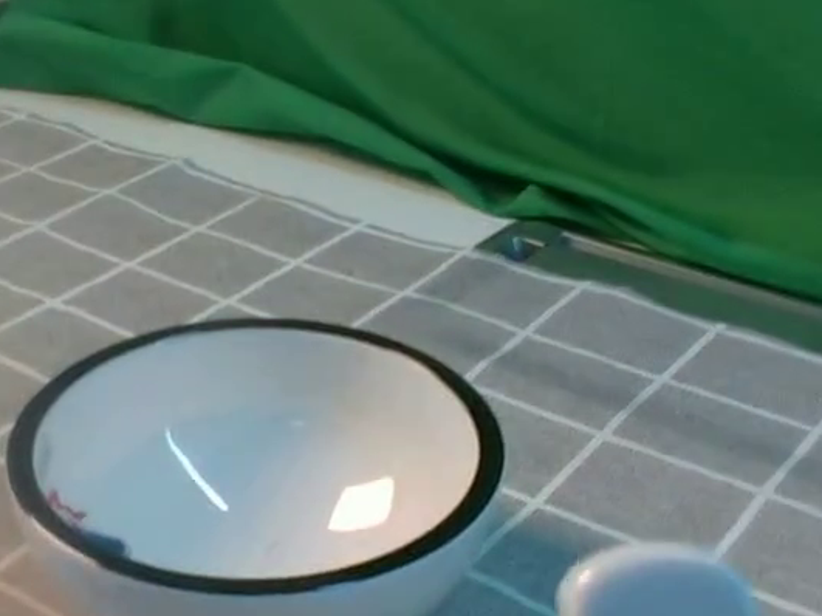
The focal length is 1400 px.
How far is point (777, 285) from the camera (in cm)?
48.6
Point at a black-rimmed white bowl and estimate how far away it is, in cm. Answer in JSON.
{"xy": [260, 458], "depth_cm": 35.8}
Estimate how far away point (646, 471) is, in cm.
39.7
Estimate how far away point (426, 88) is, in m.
0.563
